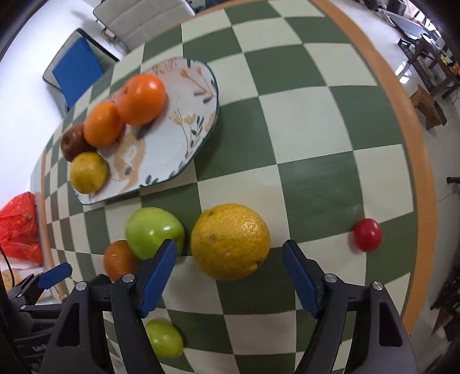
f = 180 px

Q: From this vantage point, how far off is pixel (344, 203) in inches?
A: 5.5 inches
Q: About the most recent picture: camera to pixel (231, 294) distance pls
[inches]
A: 6.5 inches
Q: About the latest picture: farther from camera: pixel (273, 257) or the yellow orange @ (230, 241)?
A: pixel (273, 257)
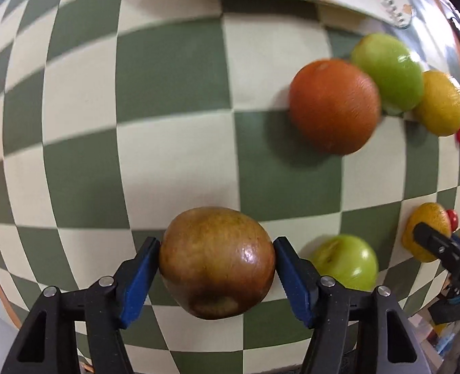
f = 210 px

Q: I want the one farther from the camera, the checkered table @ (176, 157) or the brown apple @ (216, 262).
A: the checkered table
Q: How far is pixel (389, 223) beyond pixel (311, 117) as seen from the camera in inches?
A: 2.3 inches
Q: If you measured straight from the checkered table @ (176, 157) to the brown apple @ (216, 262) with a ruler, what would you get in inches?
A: 2.9 inches
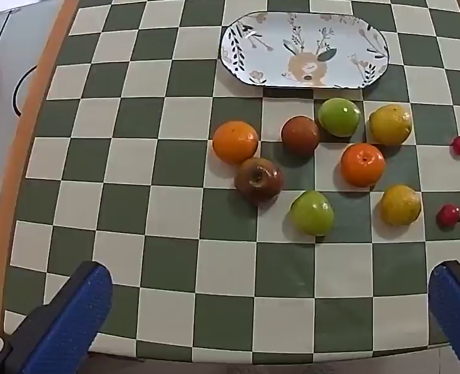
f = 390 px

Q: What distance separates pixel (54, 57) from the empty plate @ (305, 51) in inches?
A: 19.0 inches
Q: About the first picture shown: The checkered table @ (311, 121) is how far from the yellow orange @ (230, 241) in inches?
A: 5.3 inches
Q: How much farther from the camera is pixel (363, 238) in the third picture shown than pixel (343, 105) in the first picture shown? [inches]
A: 14.5 inches
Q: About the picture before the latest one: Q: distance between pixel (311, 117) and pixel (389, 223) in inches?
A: 5.6 inches
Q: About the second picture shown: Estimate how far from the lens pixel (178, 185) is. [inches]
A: 5.2 inches
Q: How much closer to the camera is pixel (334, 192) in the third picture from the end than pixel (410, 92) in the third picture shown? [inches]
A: 16.7 inches
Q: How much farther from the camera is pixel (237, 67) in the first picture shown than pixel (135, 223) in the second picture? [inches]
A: 1.3 inches
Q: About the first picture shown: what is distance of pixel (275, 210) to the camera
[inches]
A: 6.2 inches
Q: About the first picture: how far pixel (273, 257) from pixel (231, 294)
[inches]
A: 2.4 inches
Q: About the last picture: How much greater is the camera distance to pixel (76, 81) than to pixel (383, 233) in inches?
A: 5.6 inches
